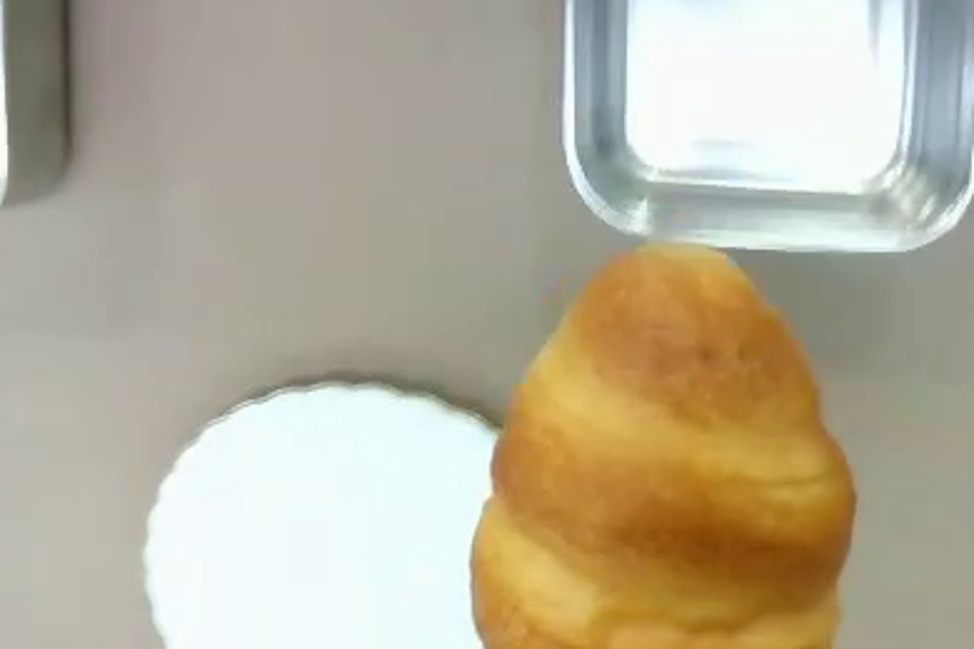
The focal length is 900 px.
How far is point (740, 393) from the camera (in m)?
0.10
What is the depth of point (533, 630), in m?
0.10
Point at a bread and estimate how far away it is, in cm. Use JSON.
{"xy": [665, 527], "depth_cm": 9.6}
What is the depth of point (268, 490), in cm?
36.2
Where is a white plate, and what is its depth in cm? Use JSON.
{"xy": [310, 532], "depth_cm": 36.9}
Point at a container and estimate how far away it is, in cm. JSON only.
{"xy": [775, 73], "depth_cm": 29.8}
